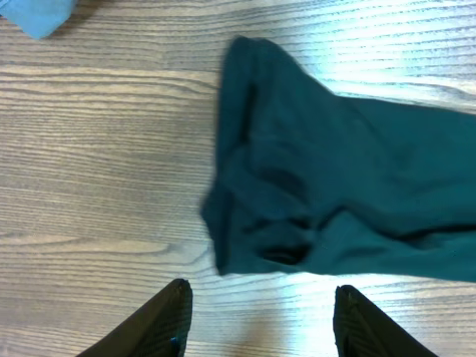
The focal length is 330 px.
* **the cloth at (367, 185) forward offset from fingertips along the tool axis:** 178 mm.
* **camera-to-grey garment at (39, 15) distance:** 223 mm.
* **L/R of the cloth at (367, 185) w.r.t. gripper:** Right.
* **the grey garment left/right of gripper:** Left.
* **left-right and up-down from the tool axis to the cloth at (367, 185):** 88 mm to the right; 54 mm down.
